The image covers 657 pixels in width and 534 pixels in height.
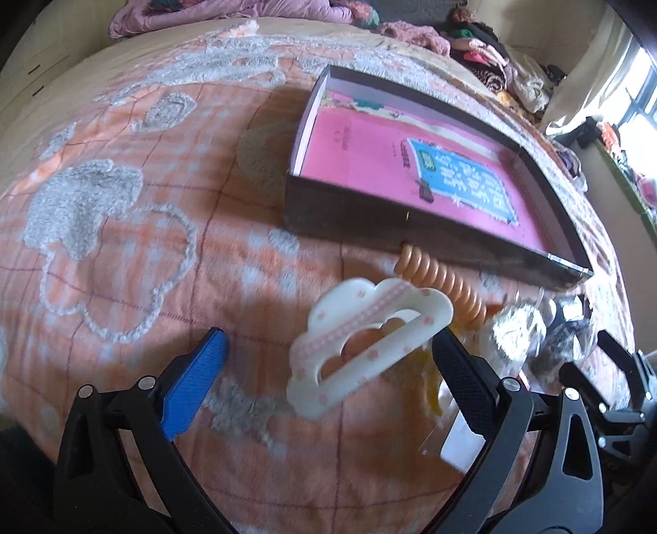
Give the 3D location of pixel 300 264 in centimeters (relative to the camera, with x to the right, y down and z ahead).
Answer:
(-1.4, 0.1, 13.1)

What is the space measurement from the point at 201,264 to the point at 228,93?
7.97 inches

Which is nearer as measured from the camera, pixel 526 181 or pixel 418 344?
pixel 418 344

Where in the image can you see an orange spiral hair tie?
[443, 283]

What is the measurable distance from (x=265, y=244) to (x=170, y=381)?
3.33 inches

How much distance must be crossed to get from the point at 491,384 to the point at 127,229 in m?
0.191

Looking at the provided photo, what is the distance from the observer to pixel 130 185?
0.129m

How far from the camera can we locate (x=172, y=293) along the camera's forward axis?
10.8 centimetres

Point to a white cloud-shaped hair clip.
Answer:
(369, 341)

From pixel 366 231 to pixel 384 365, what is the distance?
0.234ft

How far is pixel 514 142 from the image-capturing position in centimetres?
26.6

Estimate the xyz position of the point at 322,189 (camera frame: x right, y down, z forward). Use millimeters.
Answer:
(-2, -33, 112)

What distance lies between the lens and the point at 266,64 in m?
0.281

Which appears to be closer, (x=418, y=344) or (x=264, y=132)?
(x=418, y=344)

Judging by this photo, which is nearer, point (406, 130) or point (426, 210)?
point (426, 210)

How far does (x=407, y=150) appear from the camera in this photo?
209mm

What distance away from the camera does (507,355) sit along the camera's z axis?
9.7 centimetres

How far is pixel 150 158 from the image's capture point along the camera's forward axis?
0.490 ft

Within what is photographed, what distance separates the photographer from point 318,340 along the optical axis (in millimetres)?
92
